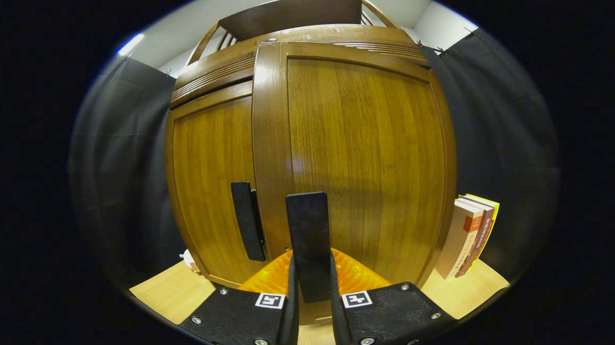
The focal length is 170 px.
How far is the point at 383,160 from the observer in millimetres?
199

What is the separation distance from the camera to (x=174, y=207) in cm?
29.9

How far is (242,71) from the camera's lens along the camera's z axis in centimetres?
24.8

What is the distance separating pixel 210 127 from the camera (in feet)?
0.89

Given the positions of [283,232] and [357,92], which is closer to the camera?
[283,232]

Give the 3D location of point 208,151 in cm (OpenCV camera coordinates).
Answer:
(-18.9, -4.5, 27.6)

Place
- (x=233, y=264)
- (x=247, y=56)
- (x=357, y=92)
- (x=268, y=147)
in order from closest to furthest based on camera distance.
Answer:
(x=268, y=147), (x=357, y=92), (x=247, y=56), (x=233, y=264)

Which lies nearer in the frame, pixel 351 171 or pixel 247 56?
pixel 351 171

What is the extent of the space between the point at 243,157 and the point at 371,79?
24.2 cm

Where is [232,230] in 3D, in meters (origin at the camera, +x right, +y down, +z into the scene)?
(-0.148, 0.130, 0.285)

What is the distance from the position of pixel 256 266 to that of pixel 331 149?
30.8 centimetres

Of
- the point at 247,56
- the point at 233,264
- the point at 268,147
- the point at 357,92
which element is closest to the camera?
the point at 268,147

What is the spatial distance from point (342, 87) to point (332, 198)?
0.524 feet

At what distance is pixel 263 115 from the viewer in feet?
0.53

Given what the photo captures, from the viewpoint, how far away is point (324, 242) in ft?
0.39

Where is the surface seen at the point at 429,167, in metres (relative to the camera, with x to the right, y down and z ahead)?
(0.192, -0.009, 0.210)

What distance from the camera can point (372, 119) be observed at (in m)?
0.19

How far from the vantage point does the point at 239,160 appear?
0.27m

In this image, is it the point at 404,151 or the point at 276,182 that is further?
the point at 404,151

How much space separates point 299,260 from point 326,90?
211 millimetres

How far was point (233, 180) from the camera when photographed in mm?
272

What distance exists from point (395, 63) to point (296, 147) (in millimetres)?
217

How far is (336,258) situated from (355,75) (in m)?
0.24
